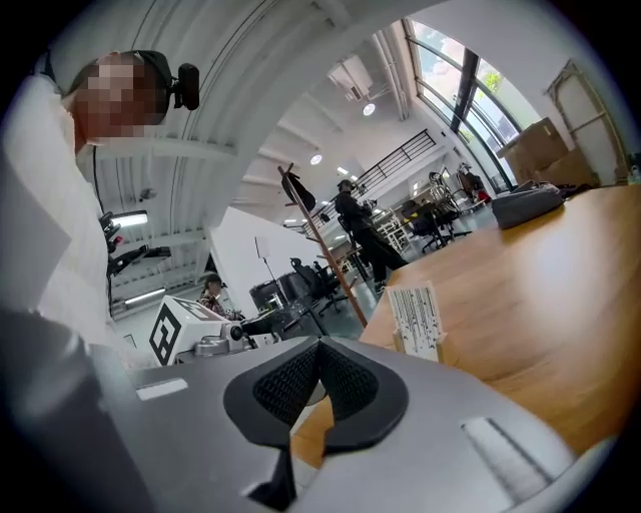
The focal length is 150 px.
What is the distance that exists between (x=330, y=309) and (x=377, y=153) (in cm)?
584.5

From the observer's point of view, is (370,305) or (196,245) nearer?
(370,305)

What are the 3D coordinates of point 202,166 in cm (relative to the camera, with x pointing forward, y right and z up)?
(151.1, -154.5, 121.0)

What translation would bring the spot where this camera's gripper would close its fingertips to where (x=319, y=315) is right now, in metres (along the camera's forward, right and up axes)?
(2.496, -0.003, -0.949)

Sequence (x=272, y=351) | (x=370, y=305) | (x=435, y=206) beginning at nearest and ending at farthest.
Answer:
1. (x=272, y=351)
2. (x=435, y=206)
3. (x=370, y=305)

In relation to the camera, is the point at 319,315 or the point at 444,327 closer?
the point at 444,327

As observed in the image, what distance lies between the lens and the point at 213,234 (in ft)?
8.034

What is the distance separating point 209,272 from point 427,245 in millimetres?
5643

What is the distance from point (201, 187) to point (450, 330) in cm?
282.2

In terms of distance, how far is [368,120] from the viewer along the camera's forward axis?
4025mm

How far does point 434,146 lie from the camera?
12.719 ft

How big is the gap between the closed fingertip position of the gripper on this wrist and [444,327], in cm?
31.4

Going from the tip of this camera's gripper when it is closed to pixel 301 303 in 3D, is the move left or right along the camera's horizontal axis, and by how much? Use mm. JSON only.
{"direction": "left", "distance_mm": 180}

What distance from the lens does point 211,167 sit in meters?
1.611

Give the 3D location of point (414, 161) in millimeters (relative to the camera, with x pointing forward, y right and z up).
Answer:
(4558, 3489, 3623)

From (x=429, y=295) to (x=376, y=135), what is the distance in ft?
21.253

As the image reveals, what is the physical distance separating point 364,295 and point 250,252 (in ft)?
7.936

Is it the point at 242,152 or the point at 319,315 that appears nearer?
the point at 242,152

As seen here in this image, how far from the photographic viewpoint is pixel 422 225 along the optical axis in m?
2.563

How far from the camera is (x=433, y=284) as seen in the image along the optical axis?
0.453 metres

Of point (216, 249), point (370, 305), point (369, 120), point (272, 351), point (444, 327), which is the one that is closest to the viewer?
point (272, 351)

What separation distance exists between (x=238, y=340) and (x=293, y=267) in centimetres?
236.5

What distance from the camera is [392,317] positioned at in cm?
42.0

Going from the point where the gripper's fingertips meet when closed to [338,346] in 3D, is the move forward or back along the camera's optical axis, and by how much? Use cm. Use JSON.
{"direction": "back", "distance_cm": 2.0}

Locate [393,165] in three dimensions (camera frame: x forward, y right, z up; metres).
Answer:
(5.084, 2.853, 3.662)

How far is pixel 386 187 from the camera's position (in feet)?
17.787

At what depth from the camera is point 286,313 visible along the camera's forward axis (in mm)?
1291
